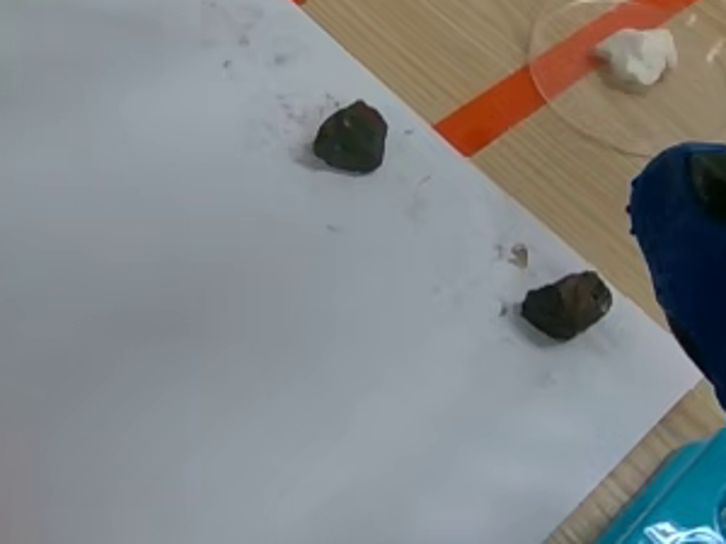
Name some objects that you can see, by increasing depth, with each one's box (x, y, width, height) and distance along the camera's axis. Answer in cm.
dark rock: [520, 271, 92, 70]; 31.5 cm
dark rock: [312, 102, 75, 72]; 35.0 cm
white clay lump: [595, 29, 83, 60]; 40.0 cm

